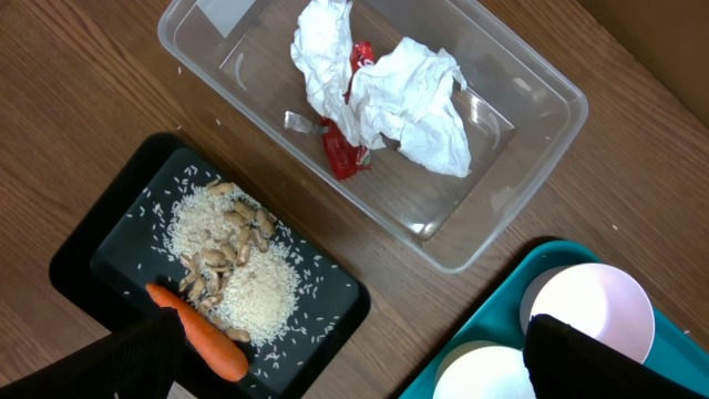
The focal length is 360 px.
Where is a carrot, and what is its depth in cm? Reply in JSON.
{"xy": [223, 355], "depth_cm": 35.8}
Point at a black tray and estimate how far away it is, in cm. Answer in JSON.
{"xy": [96, 277], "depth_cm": 37.3}
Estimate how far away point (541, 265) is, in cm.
38.2
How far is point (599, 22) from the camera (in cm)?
38.6
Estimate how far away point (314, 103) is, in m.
0.345
